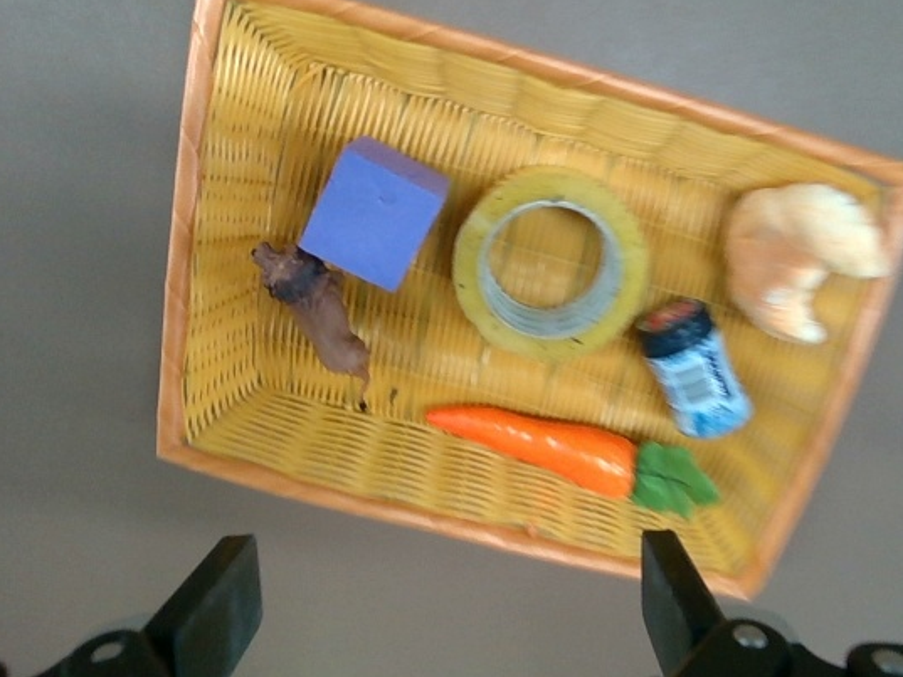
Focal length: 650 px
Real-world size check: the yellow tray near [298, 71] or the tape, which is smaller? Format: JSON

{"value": "tape"}

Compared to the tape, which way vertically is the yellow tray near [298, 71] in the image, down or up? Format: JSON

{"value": "up"}

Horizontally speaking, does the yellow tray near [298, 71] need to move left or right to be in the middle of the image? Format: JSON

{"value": "right"}

